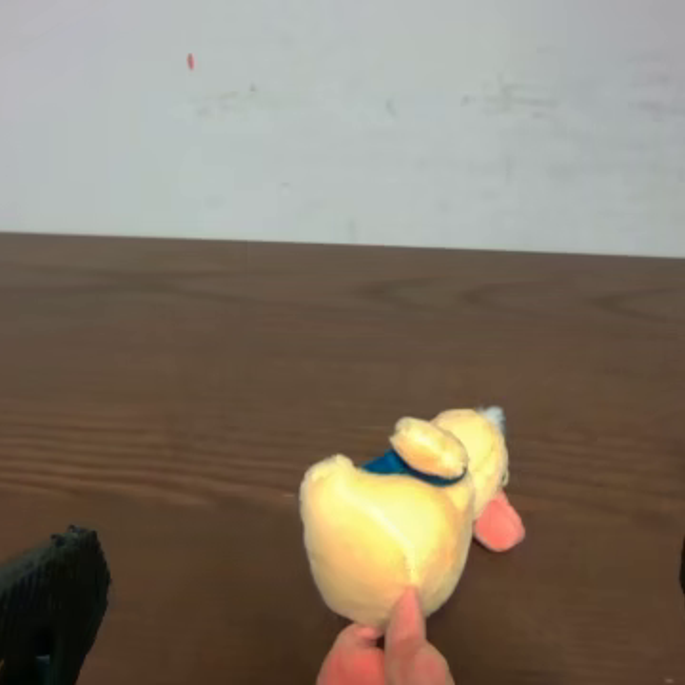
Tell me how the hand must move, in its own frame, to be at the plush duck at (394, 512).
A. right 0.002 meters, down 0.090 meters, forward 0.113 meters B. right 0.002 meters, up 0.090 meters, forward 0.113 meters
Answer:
A. right 0.002 meters, down 0.090 meters, forward 0.113 meters
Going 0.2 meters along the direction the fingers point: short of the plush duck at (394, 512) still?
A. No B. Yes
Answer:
A. No
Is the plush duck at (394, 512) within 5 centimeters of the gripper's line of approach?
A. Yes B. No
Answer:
B. No
